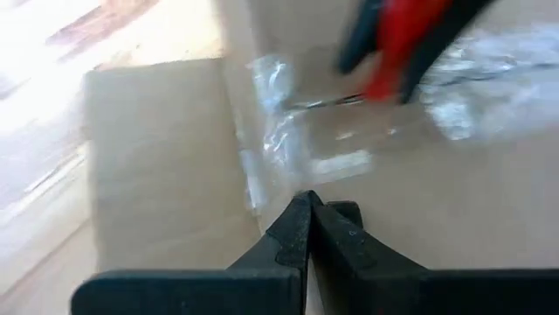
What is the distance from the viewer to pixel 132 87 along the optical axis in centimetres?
21.0

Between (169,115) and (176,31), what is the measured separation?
0.234 ft

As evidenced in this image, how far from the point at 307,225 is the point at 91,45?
8.92 inches

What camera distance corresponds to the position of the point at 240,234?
0.650 feet

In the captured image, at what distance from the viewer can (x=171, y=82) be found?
0.703 feet

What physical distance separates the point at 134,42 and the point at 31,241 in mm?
155

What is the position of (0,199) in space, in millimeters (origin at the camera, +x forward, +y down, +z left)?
(182, 25, 183)

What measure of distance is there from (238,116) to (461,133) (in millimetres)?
177

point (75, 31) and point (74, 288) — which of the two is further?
point (75, 31)

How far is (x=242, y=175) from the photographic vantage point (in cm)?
20.7

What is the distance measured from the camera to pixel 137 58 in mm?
215

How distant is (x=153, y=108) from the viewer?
0.21m

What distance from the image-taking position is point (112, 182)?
19.4 centimetres

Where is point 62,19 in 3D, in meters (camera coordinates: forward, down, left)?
(0.214, -0.107, 0.168)

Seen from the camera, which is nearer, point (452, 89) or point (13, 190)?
point (13, 190)

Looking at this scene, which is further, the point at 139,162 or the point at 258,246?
the point at 139,162

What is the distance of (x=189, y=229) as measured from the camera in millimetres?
194
